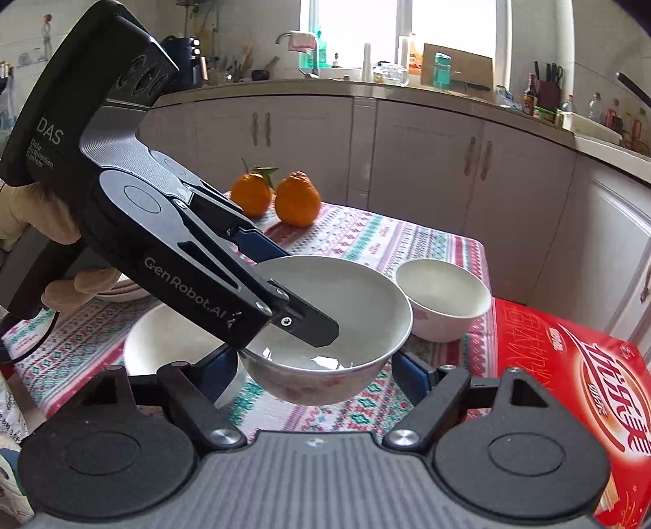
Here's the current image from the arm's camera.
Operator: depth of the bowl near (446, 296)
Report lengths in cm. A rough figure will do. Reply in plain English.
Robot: The z-distance from the camera to the bowl near (446, 296) is 34 cm.
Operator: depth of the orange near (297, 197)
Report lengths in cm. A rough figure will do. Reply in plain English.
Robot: The z-distance from the camera to the orange near (297, 197) is 48 cm.
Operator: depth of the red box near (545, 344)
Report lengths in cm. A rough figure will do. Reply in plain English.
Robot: The z-distance from the camera to the red box near (545, 344) is 31 cm.
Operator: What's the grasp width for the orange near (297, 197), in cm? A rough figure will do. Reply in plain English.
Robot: For the orange near (297, 197), the width is 8 cm.
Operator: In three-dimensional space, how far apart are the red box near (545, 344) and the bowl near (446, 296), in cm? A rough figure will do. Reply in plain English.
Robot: The red box near (545, 344) and the bowl near (446, 296) sit about 16 cm from each other.
